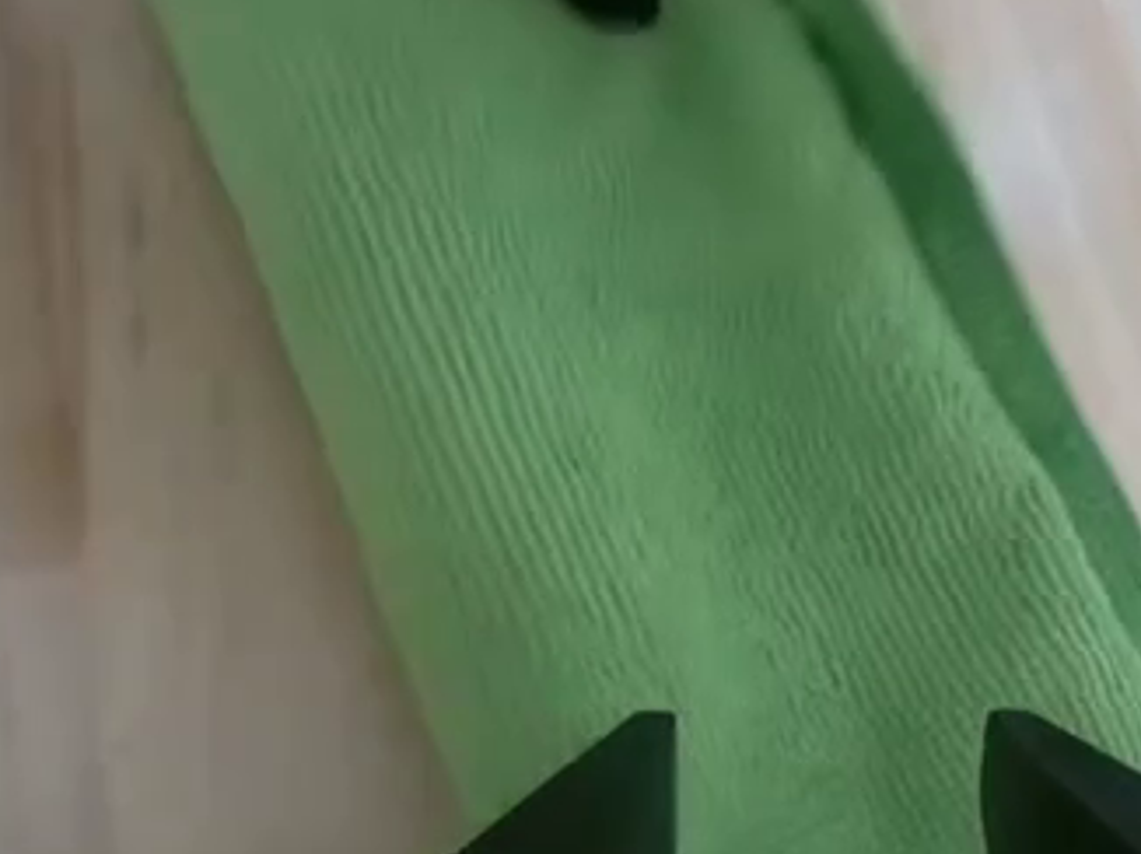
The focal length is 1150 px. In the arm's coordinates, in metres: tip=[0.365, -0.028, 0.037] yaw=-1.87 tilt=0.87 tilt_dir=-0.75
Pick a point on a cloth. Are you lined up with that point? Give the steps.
Cloth: pixel (820, 848)
Going straight down, the gripper lands at: (712, 805)
Gap right in the picture ≈ 0.013 m
Gap up in the picture ≈ -0.004 m
Picture right, in the arm's axes = (cos(yaw), sin(yaw)) = (cos(-1.87), sin(-1.87)) = (-0.295, -0.956)
Picture up, in the arm's axes = (-sin(yaw), cos(yaw)) = (0.956, -0.295)
Move = gap right · picture right + gap up · picture up = 0.013 · (-0.295, -0.956) + (-0.004) · (0.956, -0.295) = (-0.008, -0.011) m
Target = tip + move = (0.365, -0.028) + (-0.008, -0.011) = (0.357, -0.039) m
Distance to move = √((-0.008)² + (-0.011)²) = 0.014 m
Lined up (within 0.02 m)? 0.014 < 0.02, so yes
